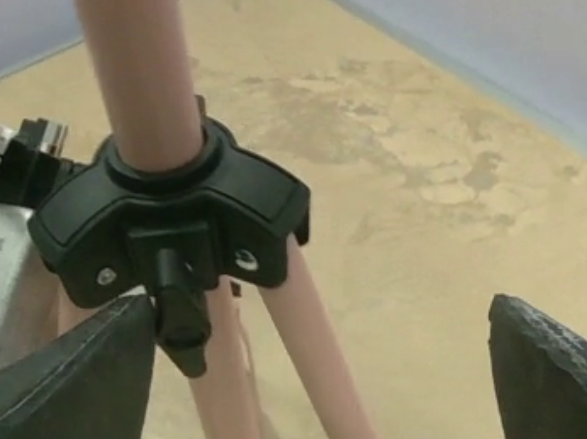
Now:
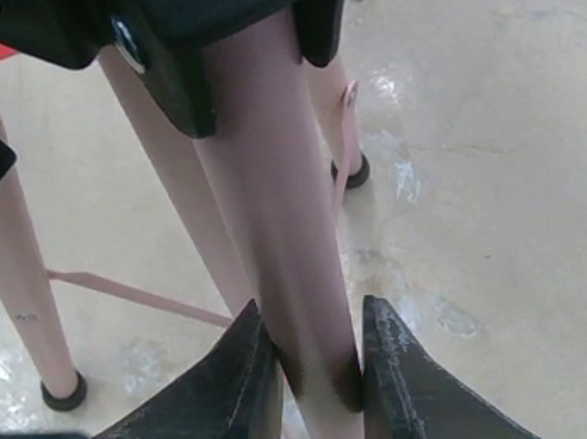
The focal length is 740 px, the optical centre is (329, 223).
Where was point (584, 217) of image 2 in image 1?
out of view
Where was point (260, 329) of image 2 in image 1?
on the gripper
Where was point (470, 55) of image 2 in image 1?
hidden
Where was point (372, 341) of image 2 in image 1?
on the gripper
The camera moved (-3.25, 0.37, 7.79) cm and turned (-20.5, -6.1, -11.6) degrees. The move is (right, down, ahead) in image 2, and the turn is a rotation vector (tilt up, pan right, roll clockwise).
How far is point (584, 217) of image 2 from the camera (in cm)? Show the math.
In image 1: out of view, so can't triangulate
Depth by eye ~ 37.9 cm
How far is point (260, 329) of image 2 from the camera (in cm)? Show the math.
In image 1: it moves with the camera, so can't triangulate
Depth by eye ~ 12.0 cm
